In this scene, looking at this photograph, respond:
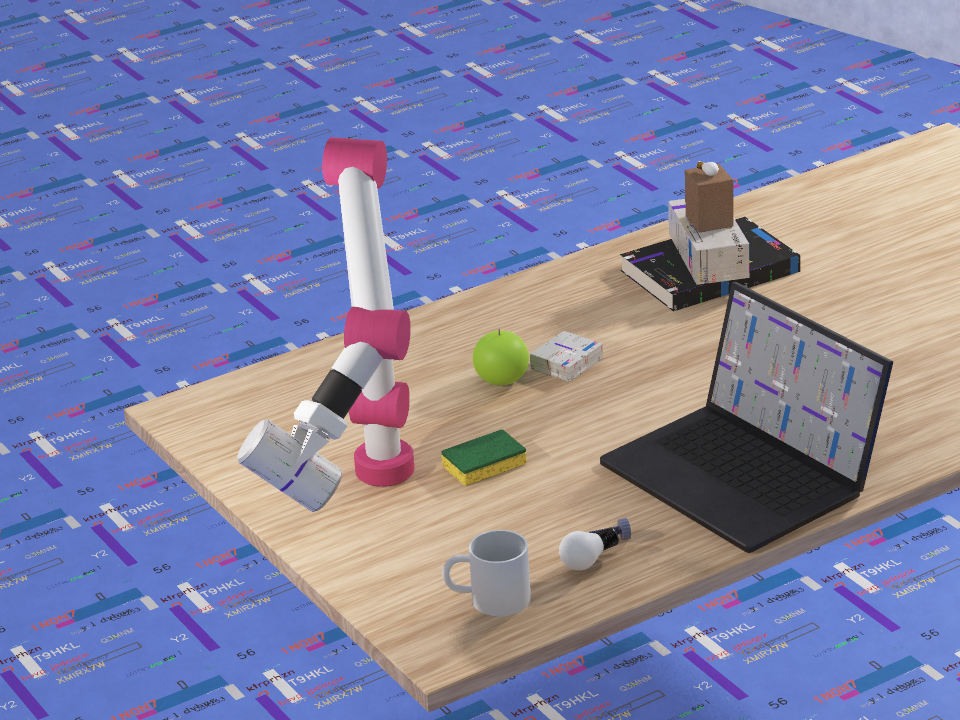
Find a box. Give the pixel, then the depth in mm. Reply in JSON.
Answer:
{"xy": [566, 356], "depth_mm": 4109}

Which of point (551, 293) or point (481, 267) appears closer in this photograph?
point (551, 293)

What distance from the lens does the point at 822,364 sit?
3.81 meters

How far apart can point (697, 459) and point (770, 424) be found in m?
0.12

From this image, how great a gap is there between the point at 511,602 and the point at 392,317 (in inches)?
16.01

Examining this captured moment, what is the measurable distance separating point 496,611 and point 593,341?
68.0cm

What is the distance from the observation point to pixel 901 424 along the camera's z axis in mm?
3943

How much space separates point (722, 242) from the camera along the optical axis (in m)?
4.26

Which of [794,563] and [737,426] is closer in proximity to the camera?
[737,426]

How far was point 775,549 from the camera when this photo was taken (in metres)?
3.69

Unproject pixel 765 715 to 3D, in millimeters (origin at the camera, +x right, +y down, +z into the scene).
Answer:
(502, 625, 4851)

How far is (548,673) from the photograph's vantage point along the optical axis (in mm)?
4992

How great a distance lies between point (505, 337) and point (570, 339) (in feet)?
0.43

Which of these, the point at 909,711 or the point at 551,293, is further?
the point at 909,711

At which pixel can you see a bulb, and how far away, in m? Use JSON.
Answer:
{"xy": [585, 547], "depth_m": 3.637}

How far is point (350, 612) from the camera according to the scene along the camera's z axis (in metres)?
3.61

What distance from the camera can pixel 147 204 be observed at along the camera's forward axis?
6738 millimetres

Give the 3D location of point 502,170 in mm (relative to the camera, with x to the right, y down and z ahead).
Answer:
(55, -467, 6796)

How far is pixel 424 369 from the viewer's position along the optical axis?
4152 mm
